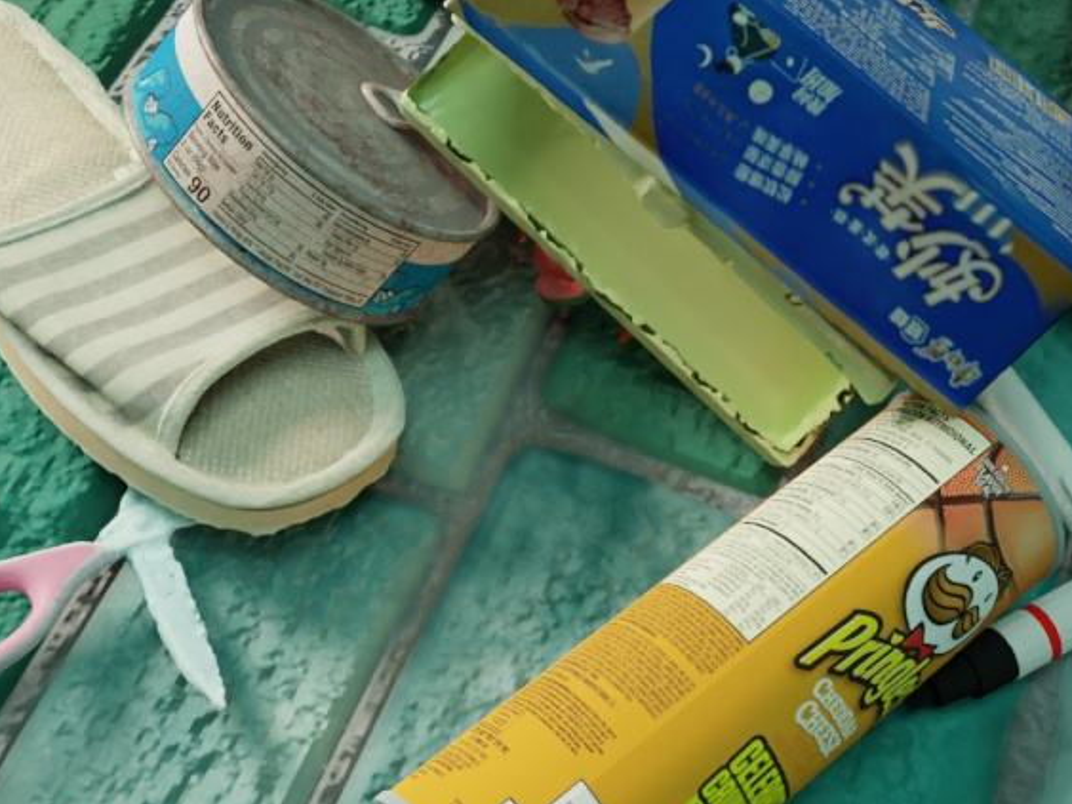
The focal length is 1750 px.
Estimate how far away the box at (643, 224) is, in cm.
59.8
